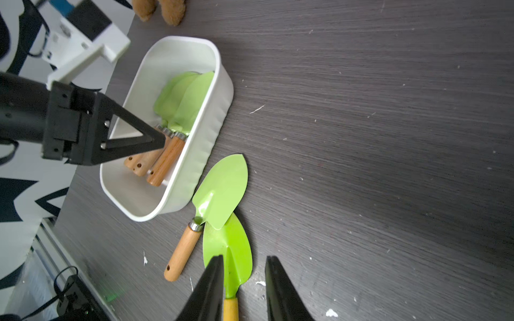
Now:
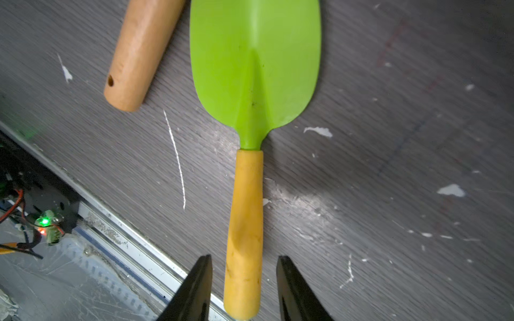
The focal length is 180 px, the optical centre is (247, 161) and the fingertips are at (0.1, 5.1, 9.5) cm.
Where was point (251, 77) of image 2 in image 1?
[228, 260]
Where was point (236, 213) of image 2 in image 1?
out of view
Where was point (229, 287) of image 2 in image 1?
out of view
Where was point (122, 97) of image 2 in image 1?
[172, 275]
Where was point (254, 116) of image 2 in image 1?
[230, 278]
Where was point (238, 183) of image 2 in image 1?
[224, 319]
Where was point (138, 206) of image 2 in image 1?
out of view
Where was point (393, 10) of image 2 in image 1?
[274, 231]
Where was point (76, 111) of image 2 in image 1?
[144, 281]
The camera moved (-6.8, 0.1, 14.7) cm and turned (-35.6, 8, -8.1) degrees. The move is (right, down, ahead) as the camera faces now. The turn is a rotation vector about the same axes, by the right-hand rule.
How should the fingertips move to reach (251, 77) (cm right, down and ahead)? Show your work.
In image 1: (228, 260)
Lens distortion: small, but non-square pixels can throw off triangulation
Depth by eye: about 10.2 cm
Right of the camera: about 0.2 cm
Down from the camera: about -4.5 cm
Offset = (right, down, depth) - fingertips = (0.2, -4.5, 10.2) - (0.1, 5.1, 9.5) = (0.1, -9.6, 0.7) cm
Between the fingers? no
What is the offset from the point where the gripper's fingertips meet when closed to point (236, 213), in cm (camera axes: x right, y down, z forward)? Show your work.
In image 1: out of view, so can't triangulate
Depth by eye: about 10.8 cm
Right of the camera: about -0.7 cm
Down from the camera: about 2.9 cm
Offset = (right, down, depth) - fingertips = (-0.7, 2.9, 10.8) - (0.1, 5.1, 9.5) = (-0.8, -2.2, 1.3) cm
Between the fingers? no
